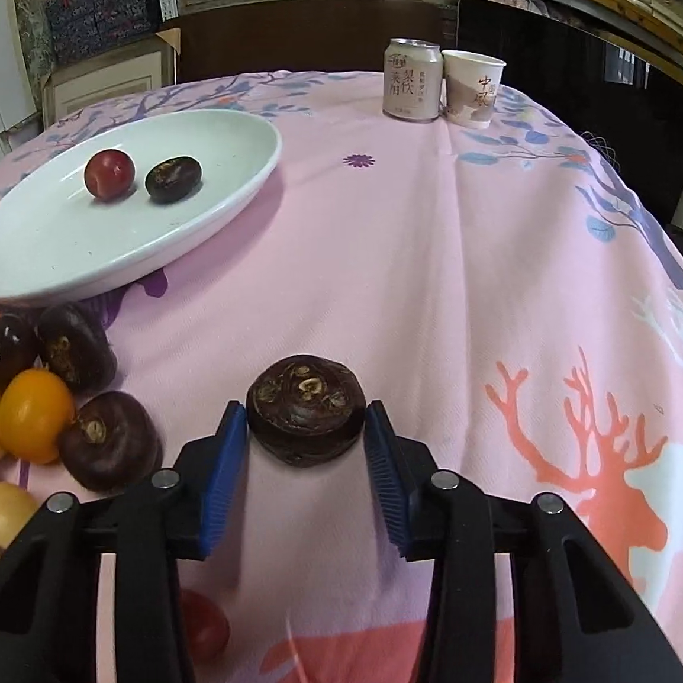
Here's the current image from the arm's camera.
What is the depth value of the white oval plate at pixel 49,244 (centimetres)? 21.7 cm
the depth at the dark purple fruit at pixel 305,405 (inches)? 4.4 in
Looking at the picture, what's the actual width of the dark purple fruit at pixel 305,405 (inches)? 1.5 in
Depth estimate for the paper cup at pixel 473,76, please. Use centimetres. 28.8 cm
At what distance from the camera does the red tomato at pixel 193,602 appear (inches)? 3.3 in
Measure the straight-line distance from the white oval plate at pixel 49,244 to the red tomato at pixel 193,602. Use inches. 9.9 in
